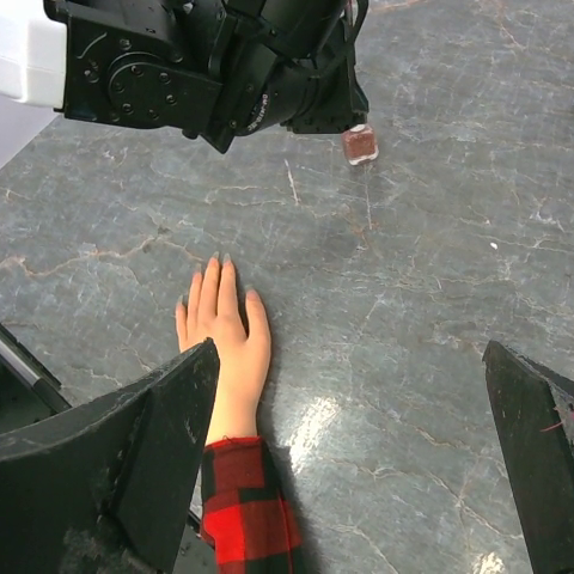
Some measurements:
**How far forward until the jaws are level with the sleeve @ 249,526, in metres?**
about 0.005 m

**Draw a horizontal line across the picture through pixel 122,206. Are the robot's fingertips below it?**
yes

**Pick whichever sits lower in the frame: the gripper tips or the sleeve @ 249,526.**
the sleeve @ 249,526

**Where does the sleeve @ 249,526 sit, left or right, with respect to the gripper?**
left

